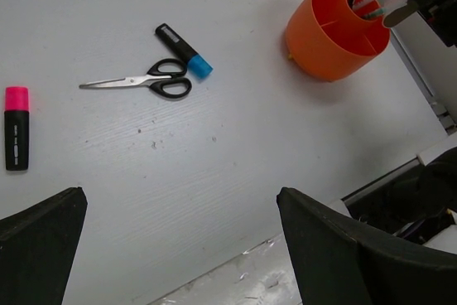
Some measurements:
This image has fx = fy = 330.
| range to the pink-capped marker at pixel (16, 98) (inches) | 15.4 |
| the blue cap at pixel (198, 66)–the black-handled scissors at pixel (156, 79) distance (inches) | 2.7 |
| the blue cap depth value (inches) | 19.0 |
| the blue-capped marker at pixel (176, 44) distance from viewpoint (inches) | 19.1 |
